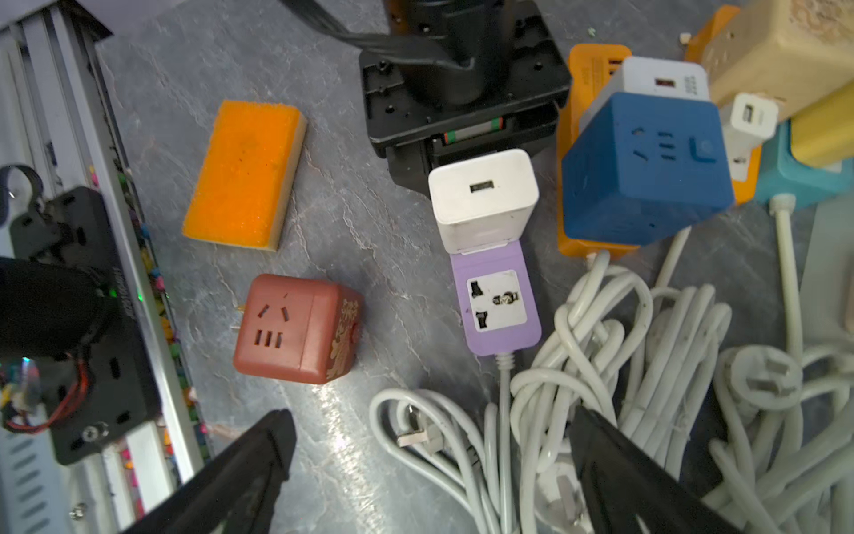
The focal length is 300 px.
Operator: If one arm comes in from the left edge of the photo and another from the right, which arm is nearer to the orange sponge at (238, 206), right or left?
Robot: left
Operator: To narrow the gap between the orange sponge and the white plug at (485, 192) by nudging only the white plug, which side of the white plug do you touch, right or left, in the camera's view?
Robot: right
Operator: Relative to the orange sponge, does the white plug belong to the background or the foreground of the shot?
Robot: the foreground
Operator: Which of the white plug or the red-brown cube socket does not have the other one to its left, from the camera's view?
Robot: the red-brown cube socket
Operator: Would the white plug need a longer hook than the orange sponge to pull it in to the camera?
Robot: no
